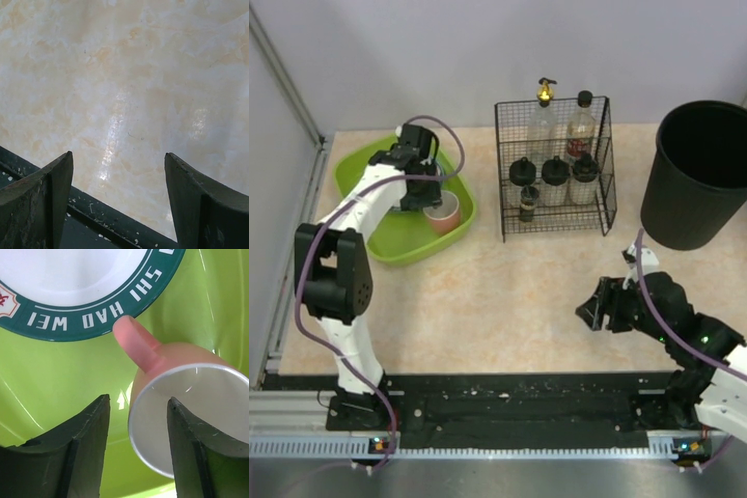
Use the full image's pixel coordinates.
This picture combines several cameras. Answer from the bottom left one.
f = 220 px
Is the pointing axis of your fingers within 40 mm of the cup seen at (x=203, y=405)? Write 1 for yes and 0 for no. 0
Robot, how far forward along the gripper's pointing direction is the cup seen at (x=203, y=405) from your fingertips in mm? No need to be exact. Roughly 22 mm.
